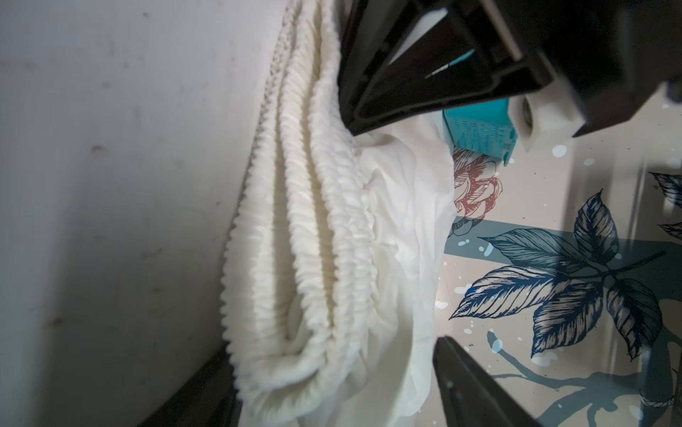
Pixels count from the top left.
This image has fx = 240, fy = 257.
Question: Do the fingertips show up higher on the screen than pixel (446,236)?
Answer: No.

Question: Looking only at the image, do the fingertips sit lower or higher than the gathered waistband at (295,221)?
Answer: The fingertips are lower in the image.

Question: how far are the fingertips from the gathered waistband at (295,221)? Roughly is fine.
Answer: About 2 in from the gathered waistband at (295,221).

